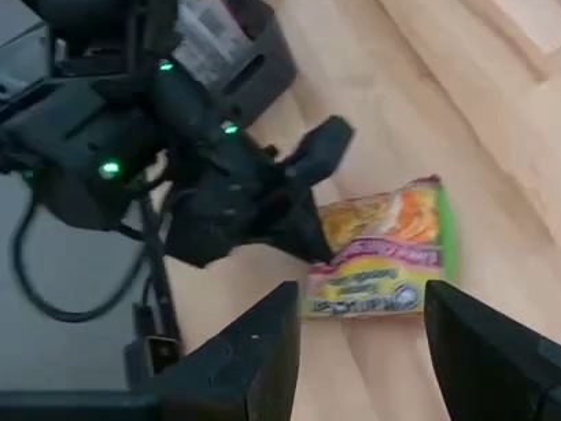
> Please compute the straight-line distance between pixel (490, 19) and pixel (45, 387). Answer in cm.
171.5
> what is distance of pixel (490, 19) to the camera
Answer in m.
0.438
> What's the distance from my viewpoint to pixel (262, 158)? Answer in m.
0.326
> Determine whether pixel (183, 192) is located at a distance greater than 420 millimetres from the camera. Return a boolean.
False
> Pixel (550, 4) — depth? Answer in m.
0.417
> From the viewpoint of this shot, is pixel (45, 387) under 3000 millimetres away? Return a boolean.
True
